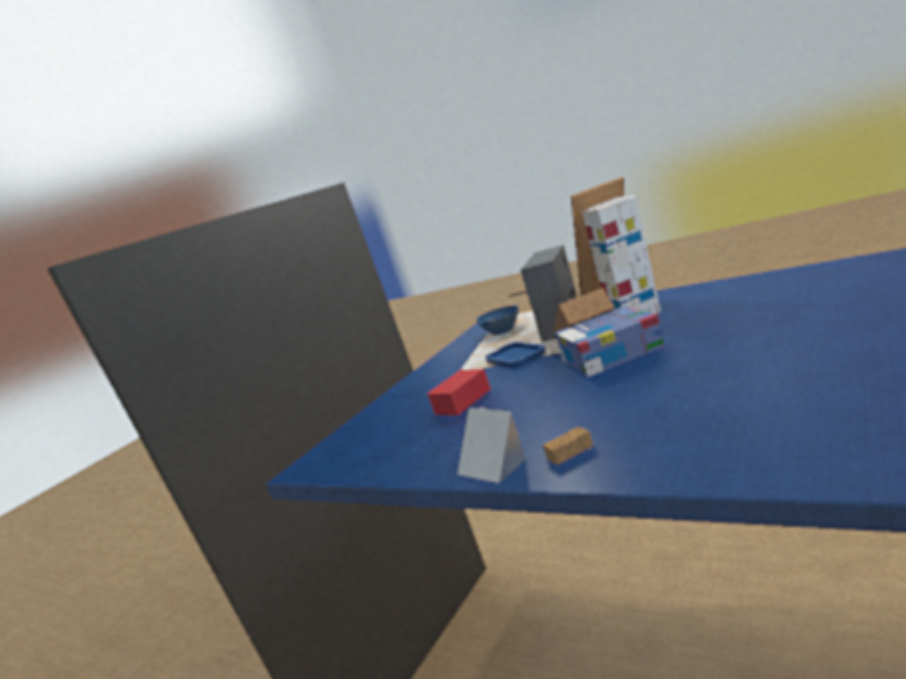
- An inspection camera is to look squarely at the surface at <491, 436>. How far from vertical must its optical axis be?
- 51 degrees
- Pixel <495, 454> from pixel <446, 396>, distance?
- 9.1 inches
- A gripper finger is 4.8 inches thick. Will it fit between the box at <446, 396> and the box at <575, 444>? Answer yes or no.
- yes
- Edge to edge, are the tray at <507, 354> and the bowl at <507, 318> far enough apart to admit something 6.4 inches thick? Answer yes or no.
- no
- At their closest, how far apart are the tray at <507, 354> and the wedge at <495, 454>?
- 11.5 inches
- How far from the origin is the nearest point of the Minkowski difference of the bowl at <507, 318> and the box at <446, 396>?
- 9.9 inches
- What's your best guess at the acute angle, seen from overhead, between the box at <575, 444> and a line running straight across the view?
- 23 degrees
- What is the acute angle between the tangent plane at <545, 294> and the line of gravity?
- 0 degrees
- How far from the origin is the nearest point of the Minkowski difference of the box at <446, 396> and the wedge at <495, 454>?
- 6.2 inches
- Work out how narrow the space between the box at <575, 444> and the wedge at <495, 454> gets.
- 1.1 inches
